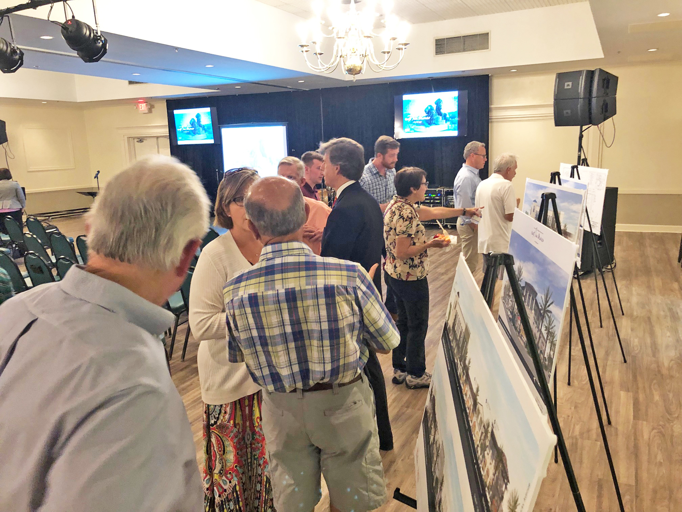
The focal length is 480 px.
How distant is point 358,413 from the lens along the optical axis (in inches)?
65.6

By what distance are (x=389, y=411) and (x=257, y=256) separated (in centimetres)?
163

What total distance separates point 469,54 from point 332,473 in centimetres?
770

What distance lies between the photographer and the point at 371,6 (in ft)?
15.5

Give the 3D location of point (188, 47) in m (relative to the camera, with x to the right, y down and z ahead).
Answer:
(-1.87, -2.55, 5.91)

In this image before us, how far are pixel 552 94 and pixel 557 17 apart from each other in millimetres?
1659

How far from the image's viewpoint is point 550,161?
886cm

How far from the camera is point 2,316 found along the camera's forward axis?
82 centimetres

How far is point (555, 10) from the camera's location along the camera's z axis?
23.3ft

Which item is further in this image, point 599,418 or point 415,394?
point 415,394

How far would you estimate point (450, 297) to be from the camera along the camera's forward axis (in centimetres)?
156

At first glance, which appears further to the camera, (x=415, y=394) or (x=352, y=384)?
(x=415, y=394)

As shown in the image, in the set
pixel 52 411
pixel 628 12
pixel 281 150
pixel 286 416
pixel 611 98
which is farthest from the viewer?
pixel 281 150

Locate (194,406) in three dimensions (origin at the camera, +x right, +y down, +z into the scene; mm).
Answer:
(-955, 982, 3150)

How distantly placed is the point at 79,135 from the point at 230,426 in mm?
14218

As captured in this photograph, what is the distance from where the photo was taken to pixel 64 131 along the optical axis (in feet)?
43.3

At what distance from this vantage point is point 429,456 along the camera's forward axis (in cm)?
144

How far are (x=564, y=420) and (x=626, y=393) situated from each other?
62 cm

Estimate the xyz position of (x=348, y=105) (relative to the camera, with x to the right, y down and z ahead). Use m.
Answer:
(0.15, -3.16, 10.16)

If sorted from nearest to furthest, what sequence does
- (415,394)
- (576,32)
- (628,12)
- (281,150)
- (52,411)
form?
(52,411), (415,394), (628,12), (576,32), (281,150)

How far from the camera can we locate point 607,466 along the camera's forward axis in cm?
248

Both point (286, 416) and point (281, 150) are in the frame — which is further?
point (281, 150)

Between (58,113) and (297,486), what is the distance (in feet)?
47.0
